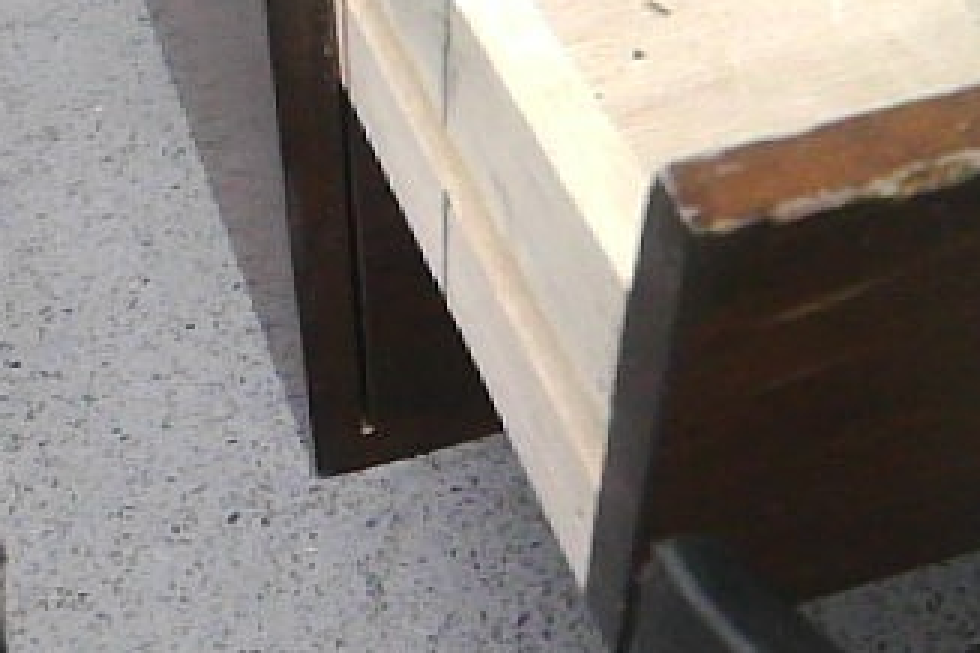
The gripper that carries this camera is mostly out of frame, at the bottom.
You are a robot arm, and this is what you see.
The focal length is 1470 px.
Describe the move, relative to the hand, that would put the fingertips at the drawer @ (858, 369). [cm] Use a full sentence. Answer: In the tool frame, the drawer @ (858, 369) is offset from the fingertips by 5.6 cm to the right, 0.4 cm up and 3.8 cm forward.
